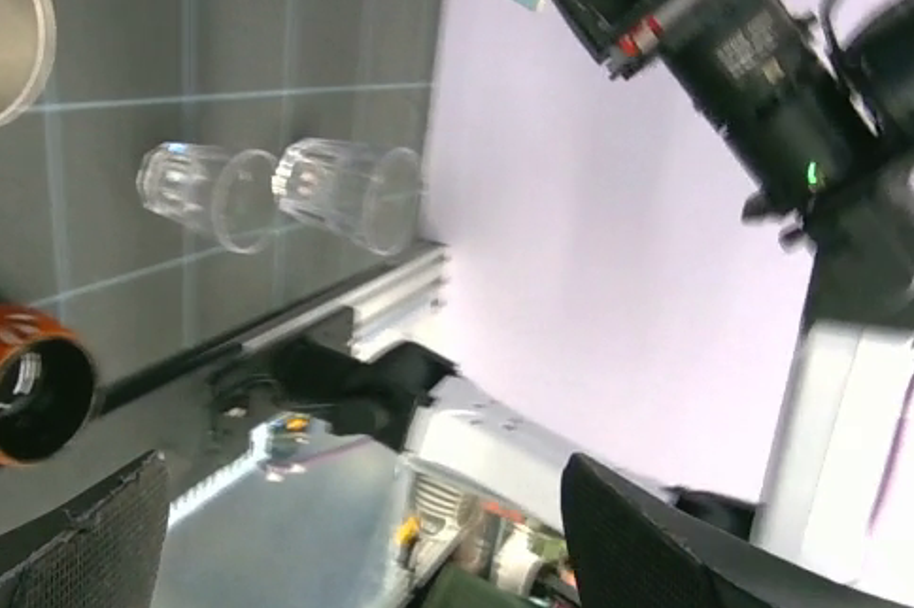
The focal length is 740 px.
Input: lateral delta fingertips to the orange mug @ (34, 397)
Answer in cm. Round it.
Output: Left by 19 centimeters.
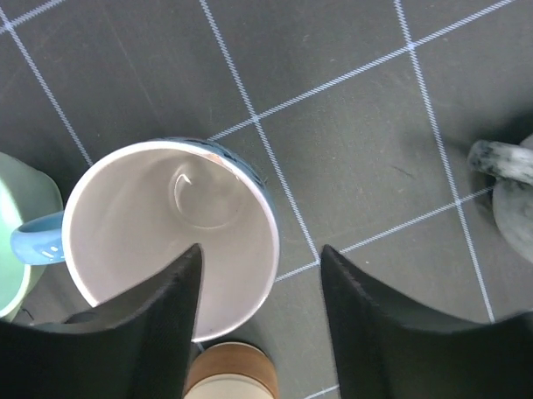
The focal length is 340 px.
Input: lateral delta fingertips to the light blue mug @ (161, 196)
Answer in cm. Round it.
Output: Left by 7 centimeters.
